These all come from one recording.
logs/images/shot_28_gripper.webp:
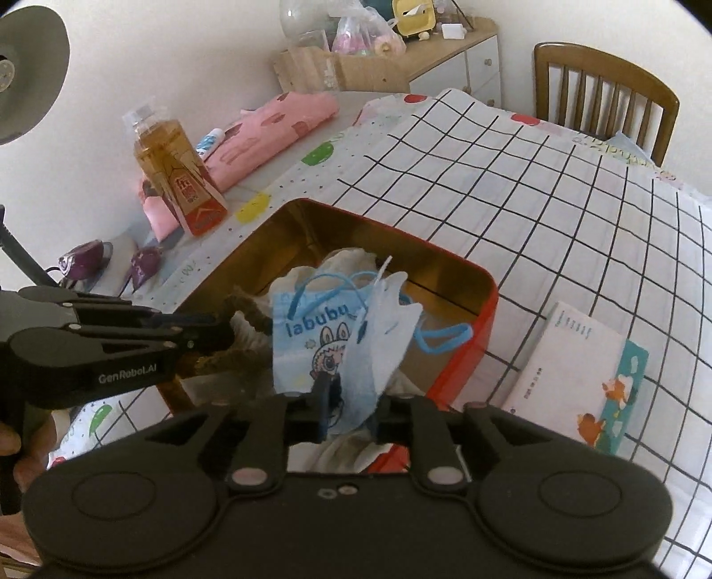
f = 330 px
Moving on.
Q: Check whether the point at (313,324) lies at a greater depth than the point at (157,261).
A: No.
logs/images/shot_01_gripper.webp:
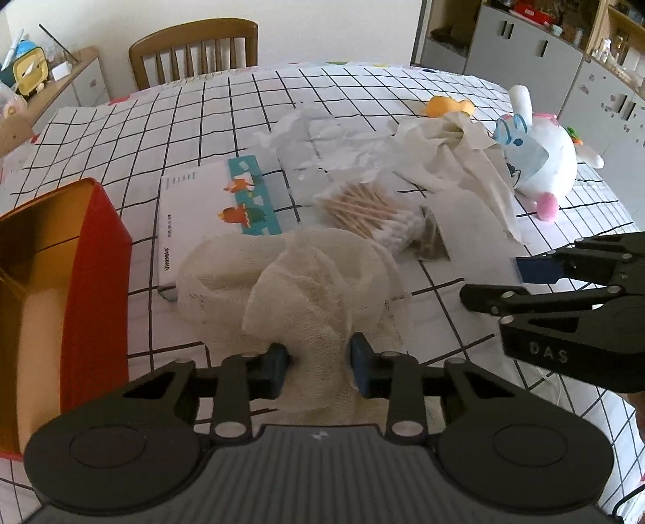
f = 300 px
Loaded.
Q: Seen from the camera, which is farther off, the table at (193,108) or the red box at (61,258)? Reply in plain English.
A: The table is farther.
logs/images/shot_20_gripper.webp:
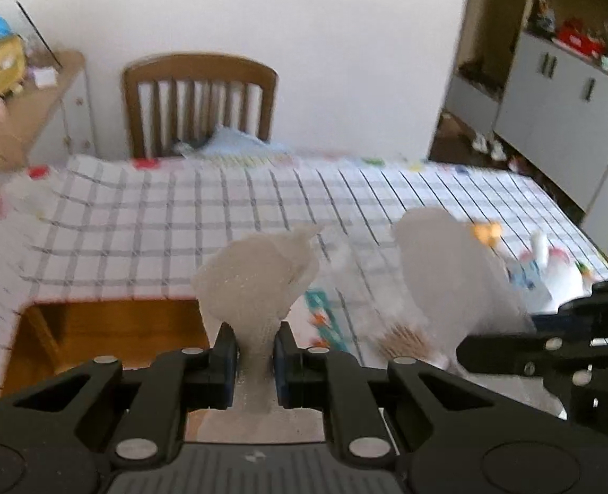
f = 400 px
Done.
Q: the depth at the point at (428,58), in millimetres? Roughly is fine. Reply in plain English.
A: Estimated at 1286 mm.
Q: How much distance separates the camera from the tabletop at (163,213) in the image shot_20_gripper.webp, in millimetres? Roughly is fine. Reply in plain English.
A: It's roughly 500 mm from the lens.
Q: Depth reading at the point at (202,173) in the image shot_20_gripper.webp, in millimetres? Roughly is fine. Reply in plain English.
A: Estimated at 581 mm.
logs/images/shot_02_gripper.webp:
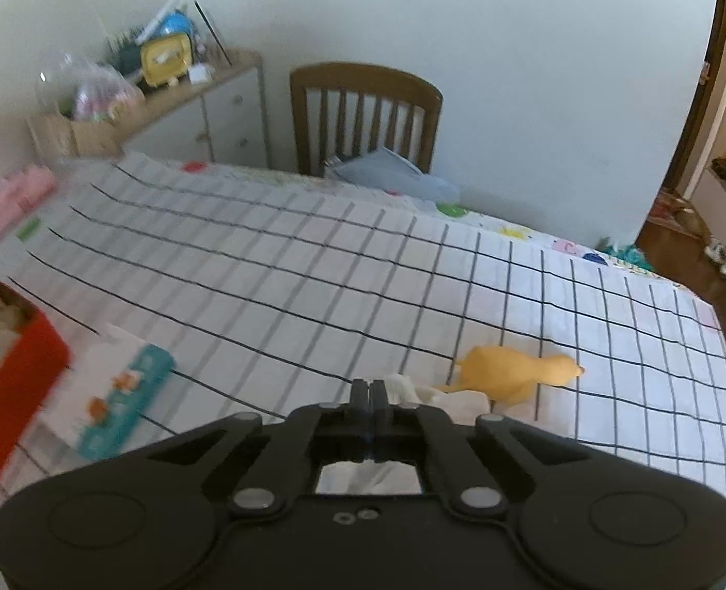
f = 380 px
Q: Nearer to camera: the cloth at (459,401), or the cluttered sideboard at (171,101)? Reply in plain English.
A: Closer: the cloth
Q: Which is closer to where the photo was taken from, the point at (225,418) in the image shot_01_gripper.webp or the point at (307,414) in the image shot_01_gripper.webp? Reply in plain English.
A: It looks like the point at (225,418) in the image shot_01_gripper.webp is nearer.
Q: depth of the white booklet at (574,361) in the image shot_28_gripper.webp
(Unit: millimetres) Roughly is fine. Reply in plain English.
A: 170 mm from the camera.
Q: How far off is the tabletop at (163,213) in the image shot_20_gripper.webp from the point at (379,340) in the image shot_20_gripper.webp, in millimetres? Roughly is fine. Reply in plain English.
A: It comes to 317 mm.
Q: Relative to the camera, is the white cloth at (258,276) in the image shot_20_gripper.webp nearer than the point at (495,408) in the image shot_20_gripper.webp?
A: No.
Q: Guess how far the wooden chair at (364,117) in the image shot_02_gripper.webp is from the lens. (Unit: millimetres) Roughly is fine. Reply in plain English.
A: The camera is 1004 mm from the wooden chair at (364,117) in the image shot_02_gripper.webp.
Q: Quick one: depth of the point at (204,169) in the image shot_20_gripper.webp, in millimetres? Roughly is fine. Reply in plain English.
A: Roughly 591 mm from the viewpoint.
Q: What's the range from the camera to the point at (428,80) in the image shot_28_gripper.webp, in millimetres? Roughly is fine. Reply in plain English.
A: The camera is 527 mm from the point at (428,80) in the image shot_28_gripper.webp.
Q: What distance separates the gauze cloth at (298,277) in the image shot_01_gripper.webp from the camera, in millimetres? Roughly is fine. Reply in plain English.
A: Roughly 141 mm from the viewpoint.
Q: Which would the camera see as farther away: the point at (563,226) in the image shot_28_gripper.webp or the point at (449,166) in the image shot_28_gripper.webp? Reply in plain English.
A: The point at (449,166) in the image shot_28_gripper.webp, by depth.
